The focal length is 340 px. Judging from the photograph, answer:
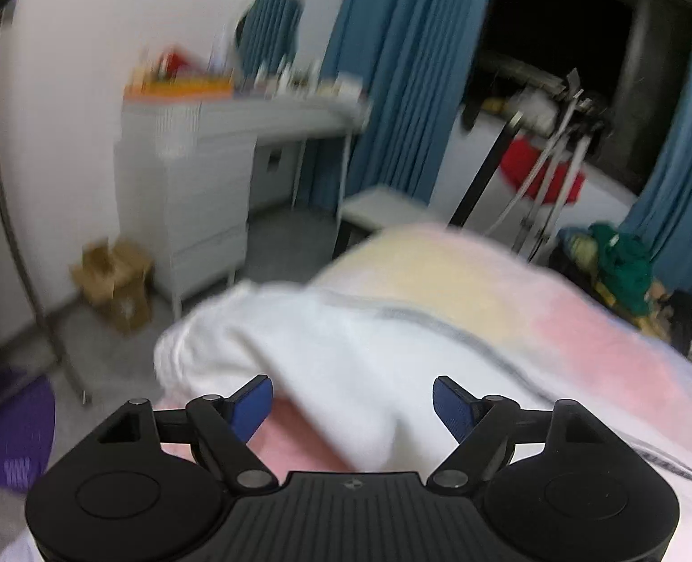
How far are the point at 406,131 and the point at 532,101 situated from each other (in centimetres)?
101.2

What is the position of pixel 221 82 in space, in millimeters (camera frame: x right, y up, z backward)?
(-441, 712, -985)

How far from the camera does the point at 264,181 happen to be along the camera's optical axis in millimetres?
1968

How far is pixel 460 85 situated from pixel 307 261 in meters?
1.321

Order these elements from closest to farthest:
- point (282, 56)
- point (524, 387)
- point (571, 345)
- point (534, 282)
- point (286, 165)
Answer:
point (524, 387)
point (571, 345)
point (534, 282)
point (282, 56)
point (286, 165)

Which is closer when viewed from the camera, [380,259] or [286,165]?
[380,259]

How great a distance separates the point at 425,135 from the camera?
1755mm

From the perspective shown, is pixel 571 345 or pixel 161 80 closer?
pixel 571 345

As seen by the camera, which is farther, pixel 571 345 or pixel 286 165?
pixel 286 165

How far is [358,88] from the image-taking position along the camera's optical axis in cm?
167.9

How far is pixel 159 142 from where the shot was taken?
2.941ft

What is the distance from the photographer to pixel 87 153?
38.57 inches

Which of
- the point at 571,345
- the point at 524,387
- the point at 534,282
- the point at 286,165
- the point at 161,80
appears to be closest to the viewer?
the point at 524,387

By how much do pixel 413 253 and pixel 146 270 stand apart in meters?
1.033

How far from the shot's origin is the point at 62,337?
1.063 m

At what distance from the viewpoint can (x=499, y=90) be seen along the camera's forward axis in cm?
190.9

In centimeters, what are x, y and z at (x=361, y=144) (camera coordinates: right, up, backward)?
(9.2, 83.3, -191.9)

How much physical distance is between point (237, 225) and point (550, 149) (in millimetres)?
1305

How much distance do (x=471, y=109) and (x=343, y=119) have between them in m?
0.740

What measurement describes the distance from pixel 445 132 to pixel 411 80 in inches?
14.67

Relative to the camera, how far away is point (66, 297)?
1.129 meters

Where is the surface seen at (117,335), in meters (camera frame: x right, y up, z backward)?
(-0.963, -0.214, -1.160)

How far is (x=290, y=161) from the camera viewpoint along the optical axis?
207.1 cm
